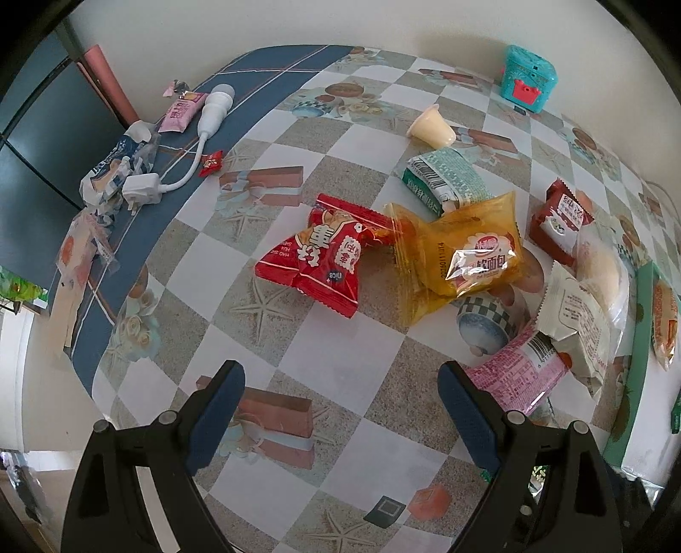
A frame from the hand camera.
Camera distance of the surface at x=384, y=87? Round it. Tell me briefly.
The surface at x=384, y=87 is at a depth of 11 inches.
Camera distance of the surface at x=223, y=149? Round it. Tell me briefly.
The surface at x=223, y=149 is at a depth of 10 inches.
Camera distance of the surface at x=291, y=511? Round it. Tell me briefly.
The surface at x=291, y=511 is at a depth of 5 inches.
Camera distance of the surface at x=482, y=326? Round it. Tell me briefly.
The surface at x=482, y=326 is at a depth of 7 inches.
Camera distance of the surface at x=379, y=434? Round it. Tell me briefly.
The surface at x=379, y=434 is at a depth of 6 inches.
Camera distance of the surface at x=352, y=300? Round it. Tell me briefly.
The surface at x=352, y=300 is at a depth of 6 inches.
